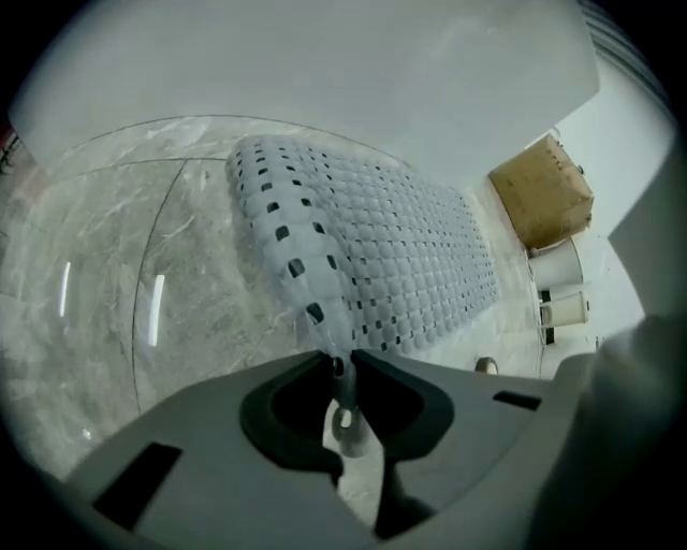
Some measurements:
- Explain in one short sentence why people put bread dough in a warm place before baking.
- Warmth helps the yeast make gas, so the dough rises faster.
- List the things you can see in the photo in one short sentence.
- A grey mat with rows of holes, a brown cardboard box, some whitish containers, a shiny tiled floor and a gripper are in view.
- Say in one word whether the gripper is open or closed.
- Closed
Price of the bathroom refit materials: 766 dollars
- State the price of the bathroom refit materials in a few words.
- 766 dollars
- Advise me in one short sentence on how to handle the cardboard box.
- Hold it gently by opposite sides so that the cardboard doesn't get crushed.
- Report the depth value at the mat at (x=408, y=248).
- 23.9 centimetres
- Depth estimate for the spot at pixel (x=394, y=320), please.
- 19.4 centimetres
